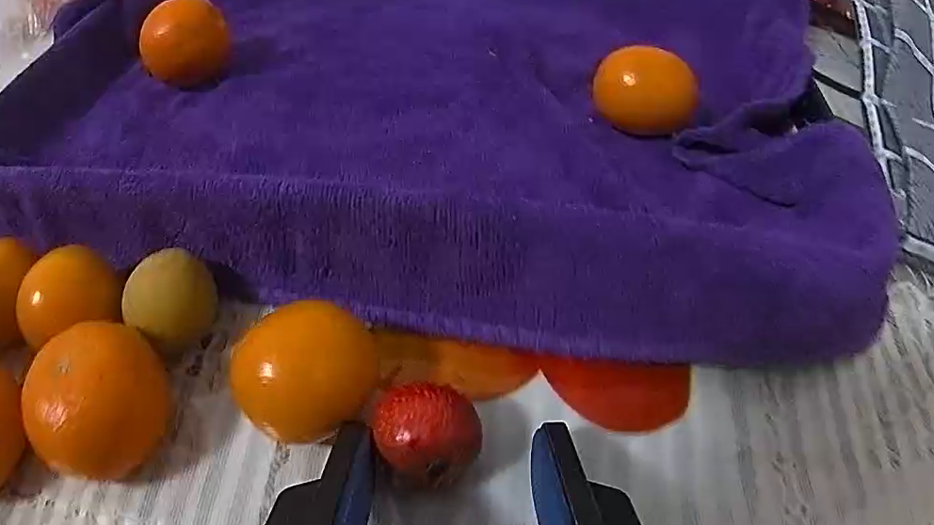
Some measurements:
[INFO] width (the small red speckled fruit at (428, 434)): 0.021 meters.
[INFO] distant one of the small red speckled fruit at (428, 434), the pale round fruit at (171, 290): The pale round fruit.
